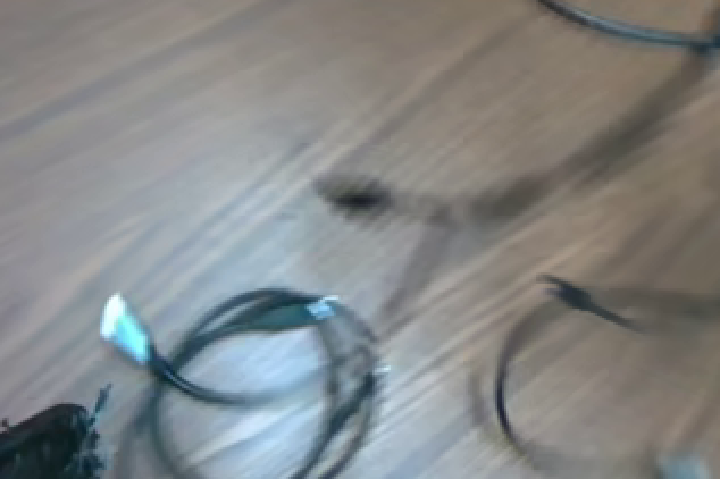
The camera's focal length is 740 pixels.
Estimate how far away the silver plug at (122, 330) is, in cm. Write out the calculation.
Actual span ≈ 3.7 cm
Endpoints: (105, 307), (146, 361)
Apparent span = √((146 − 105)² + (361 − 307)²) = 68 px
Depth = focal length × actual span / apparent span = 740 × 3.7 / 68 = 40.3 cm
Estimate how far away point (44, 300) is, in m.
0.387
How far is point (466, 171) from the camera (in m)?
0.488
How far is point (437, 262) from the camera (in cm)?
46.1
